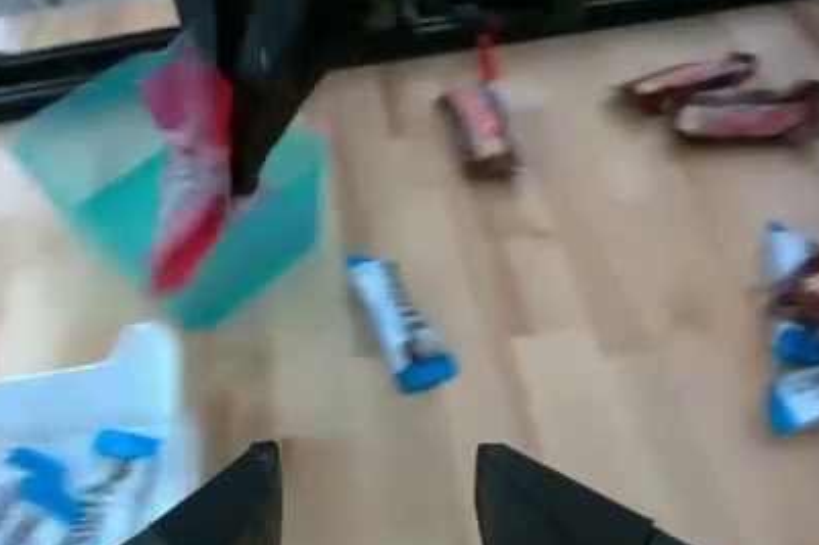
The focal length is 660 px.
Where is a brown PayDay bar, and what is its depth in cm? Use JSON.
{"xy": [752, 115], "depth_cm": 41.2}
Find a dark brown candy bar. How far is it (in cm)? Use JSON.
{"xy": [656, 92], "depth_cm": 44.2}
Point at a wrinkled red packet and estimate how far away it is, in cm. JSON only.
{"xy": [184, 90], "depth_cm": 20.1}
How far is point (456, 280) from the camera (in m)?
0.394
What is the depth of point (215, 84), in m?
0.201
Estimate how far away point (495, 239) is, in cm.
40.8
